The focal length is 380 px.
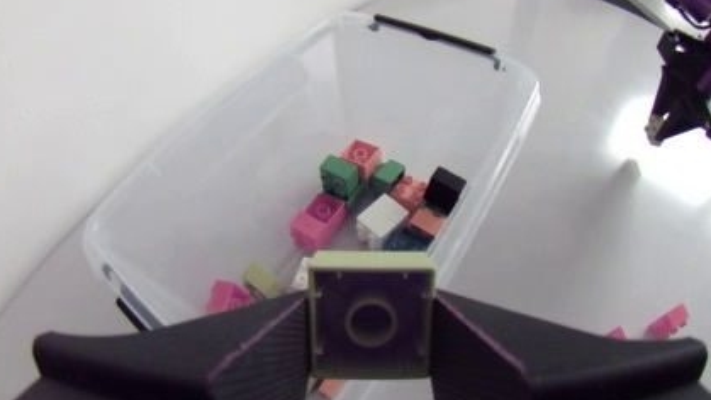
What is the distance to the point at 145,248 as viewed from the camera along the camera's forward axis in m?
0.228

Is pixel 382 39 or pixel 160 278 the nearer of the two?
pixel 160 278

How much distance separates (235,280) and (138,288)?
0.408 ft

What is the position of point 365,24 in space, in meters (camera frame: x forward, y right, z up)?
(0.303, 0.008, 0.149)

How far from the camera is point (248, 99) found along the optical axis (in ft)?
0.877

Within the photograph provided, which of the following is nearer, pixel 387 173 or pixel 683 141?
pixel 387 173

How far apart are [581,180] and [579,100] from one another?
0.164m

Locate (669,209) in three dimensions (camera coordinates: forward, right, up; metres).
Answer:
(0.370, 0.398, -0.013)

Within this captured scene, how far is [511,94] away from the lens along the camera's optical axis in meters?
0.267

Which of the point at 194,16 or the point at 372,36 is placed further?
the point at 194,16

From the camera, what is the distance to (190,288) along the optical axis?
27.5 cm

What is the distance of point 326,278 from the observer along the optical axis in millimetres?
92

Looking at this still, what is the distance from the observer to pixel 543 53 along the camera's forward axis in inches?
22.33

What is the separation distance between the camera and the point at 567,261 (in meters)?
0.347

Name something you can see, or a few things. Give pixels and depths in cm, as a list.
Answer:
- pale brick (372, 317): 9.2 cm

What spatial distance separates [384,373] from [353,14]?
0.969 feet

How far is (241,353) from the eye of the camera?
5.2 cm

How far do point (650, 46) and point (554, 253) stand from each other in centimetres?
63.4
